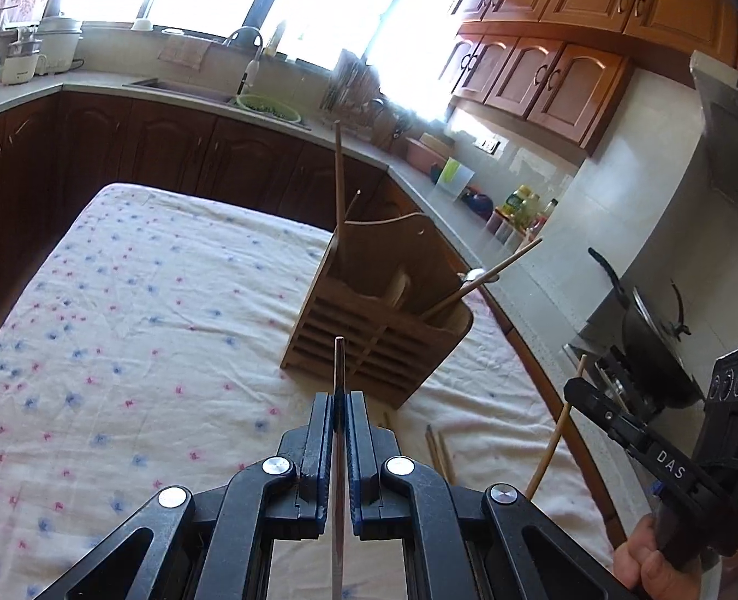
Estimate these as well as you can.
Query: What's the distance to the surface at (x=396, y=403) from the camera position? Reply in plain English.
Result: 35.9 cm, roughly.
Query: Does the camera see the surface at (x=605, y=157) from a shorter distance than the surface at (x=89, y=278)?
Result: no
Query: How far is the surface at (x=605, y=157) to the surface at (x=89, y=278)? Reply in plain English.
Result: I get 124.6 cm.
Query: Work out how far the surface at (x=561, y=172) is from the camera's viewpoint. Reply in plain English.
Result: Around 118.1 cm.
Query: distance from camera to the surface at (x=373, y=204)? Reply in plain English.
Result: 136.4 cm or so.
